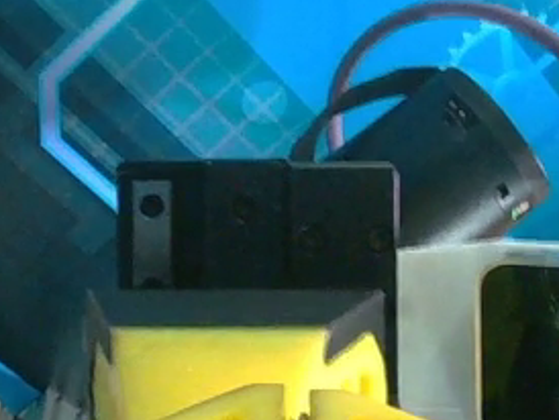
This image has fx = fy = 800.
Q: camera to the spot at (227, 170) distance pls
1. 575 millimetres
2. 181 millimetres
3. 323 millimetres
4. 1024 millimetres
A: 2
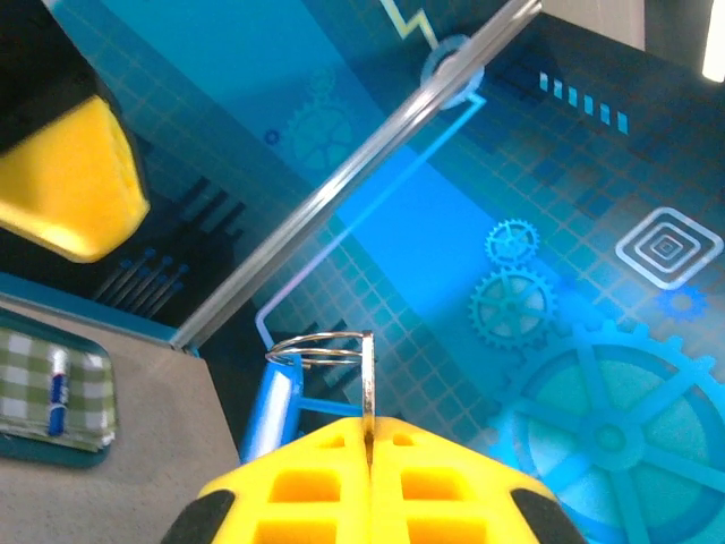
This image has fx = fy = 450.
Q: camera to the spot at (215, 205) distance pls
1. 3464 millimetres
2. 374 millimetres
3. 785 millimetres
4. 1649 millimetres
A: 3
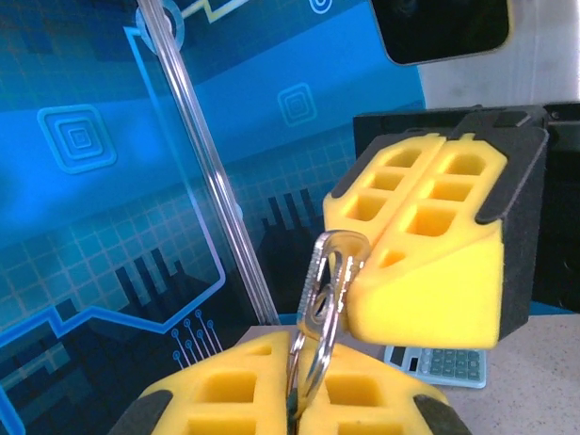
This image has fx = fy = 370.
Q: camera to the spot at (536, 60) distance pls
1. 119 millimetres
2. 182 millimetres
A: 1
